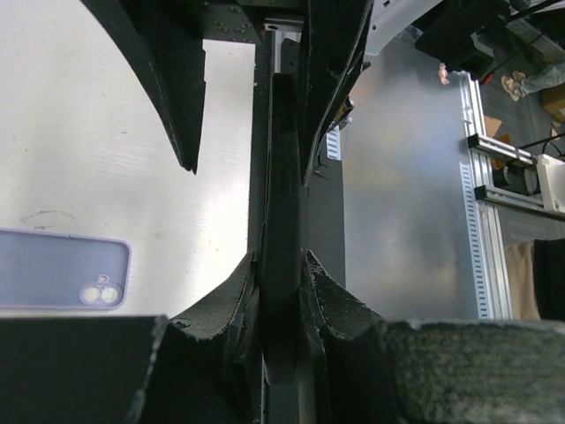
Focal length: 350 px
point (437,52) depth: 75 cm
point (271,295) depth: 11 cm
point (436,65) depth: 79 cm
